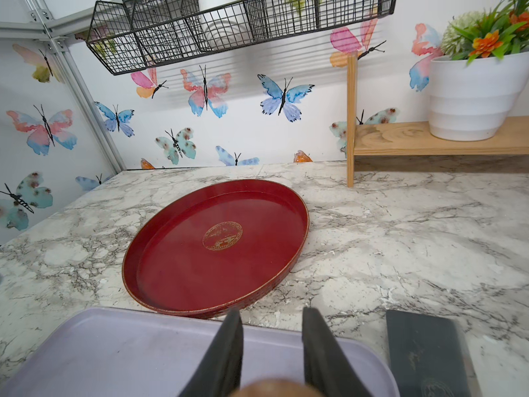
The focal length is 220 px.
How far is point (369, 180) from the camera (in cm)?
46.5
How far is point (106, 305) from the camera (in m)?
0.308
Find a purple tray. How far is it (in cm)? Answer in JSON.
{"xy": [126, 354], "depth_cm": 24.6}
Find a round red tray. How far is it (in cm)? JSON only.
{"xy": [220, 240], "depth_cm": 37.9}
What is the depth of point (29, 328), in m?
0.298
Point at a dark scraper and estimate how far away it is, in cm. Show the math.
Pixel: (426, 354)
Opposite edges: (388, 356), (464, 350)
Size in the image = √((464 − 388)² + (356 − 350)²) = 76 px
Real size ≈ 6.5 cm
Depth = focal length × real size / size in the image = 220 × 6.5 / 76 = 18.8 cm
